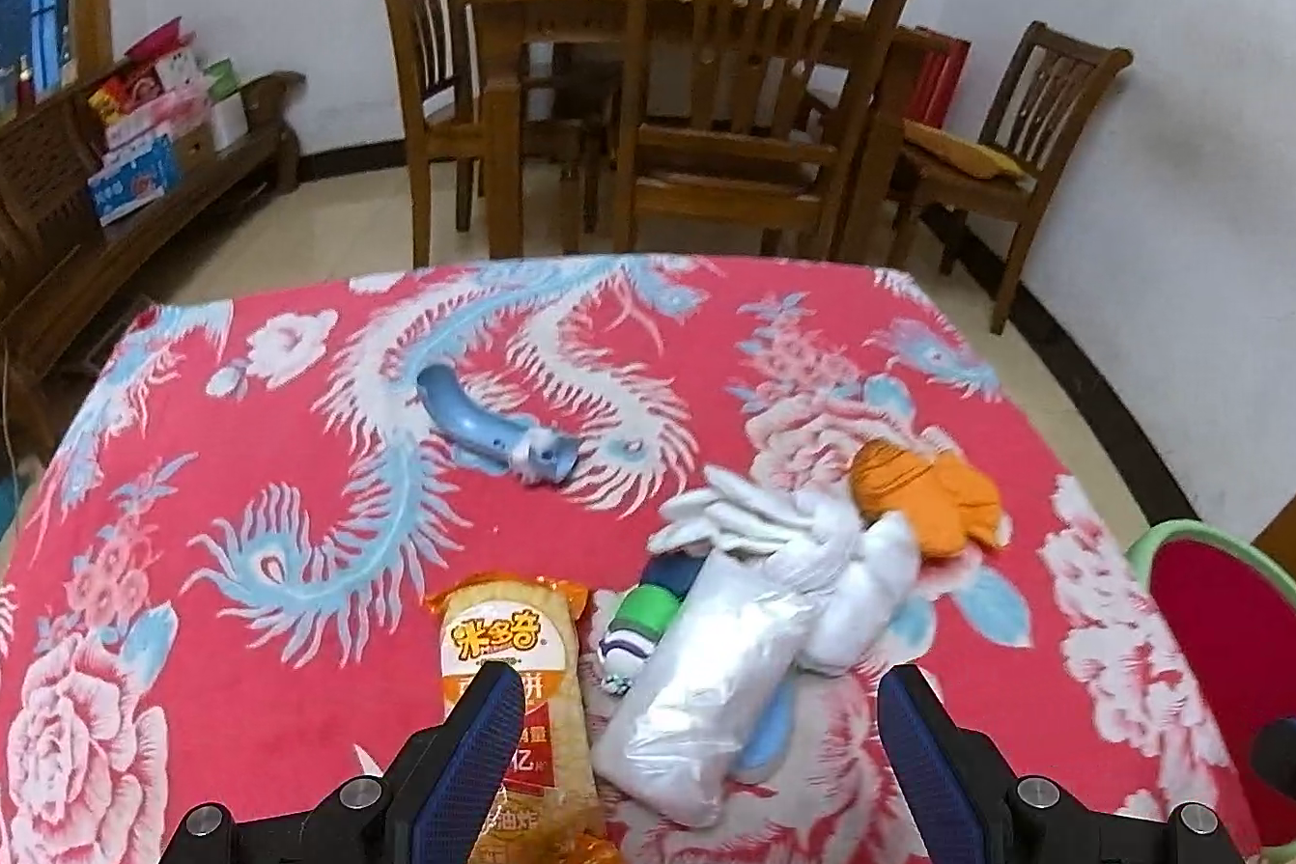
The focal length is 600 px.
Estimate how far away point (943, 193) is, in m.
1.152
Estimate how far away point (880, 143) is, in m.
0.940
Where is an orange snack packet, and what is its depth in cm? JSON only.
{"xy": [545, 850], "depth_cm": 12.8}
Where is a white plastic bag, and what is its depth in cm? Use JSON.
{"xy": [695, 701], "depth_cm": 14.0}
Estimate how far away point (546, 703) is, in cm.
14.6
